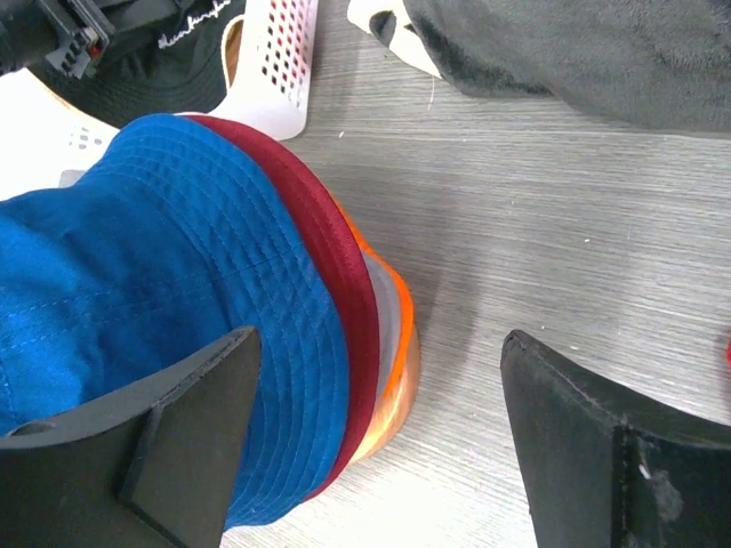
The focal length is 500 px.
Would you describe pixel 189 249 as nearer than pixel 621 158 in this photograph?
Yes

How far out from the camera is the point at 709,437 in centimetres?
6.4

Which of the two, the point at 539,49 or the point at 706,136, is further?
the point at 706,136

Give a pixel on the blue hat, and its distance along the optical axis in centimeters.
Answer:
(80, 285), 16.7 centimeters

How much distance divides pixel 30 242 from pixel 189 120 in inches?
3.65

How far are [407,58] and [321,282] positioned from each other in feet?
0.744

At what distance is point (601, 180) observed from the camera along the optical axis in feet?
0.949

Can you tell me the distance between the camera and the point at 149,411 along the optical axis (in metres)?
0.085

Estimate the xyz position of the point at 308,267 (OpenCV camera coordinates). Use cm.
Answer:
(-2.5, -0.3, 22.1)

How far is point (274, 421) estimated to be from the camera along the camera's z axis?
0.215 meters

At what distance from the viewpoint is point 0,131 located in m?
0.688

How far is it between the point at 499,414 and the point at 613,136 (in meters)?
0.183

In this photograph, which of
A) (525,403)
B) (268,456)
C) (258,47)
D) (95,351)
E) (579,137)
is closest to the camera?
(525,403)

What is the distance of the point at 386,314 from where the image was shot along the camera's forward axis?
251 mm

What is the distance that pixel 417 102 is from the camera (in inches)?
14.63

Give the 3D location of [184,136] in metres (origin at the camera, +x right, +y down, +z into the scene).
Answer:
(-0.081, -0.061, 0.224)

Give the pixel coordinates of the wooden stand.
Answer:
(401, 388)

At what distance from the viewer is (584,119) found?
0.300 meters

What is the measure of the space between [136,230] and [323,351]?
89mm
